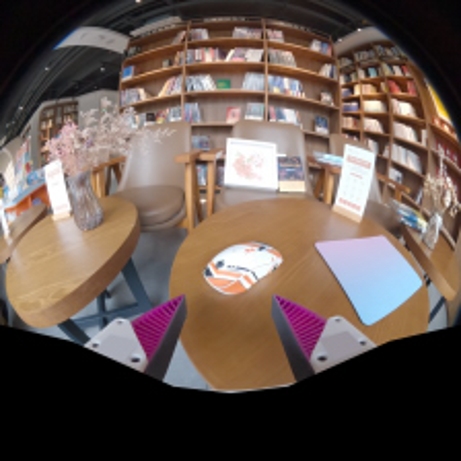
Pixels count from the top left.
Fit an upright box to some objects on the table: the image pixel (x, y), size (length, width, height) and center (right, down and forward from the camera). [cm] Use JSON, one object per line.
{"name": "white orange computer mouse", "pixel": [237, 268], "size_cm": [11.7, 5.3, 3.7], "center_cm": [2.2, 5.3, 26.2]}

